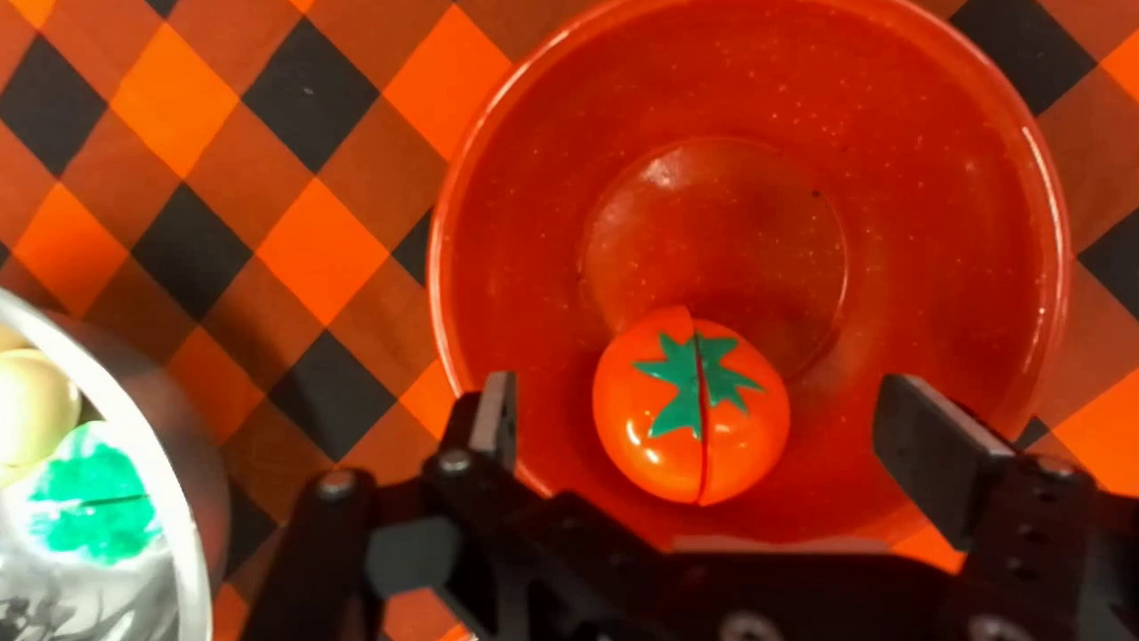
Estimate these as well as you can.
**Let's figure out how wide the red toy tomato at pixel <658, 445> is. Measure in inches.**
~2.3 in

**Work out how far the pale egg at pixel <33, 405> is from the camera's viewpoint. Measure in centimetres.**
~24.9 cm

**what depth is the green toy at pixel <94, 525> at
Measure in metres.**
~0.237 m

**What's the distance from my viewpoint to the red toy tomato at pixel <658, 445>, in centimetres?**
~18.7 cm

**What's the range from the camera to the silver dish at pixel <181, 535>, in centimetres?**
~19.2 cm

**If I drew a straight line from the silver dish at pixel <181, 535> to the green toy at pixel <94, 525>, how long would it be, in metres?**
~0.075 m

